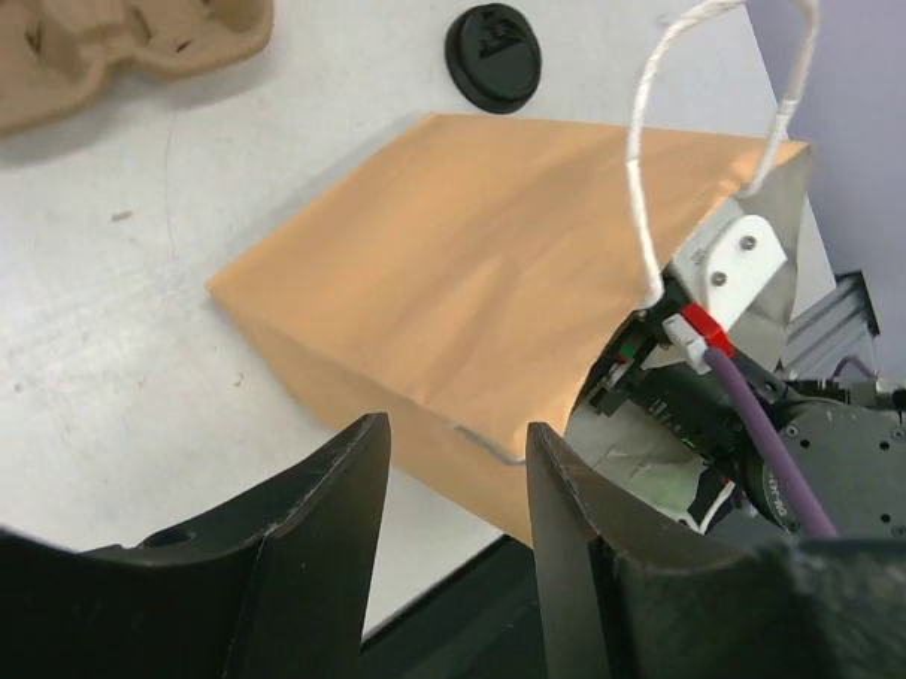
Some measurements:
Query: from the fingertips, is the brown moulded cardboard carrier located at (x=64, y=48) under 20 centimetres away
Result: no
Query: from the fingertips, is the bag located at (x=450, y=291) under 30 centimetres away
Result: yes
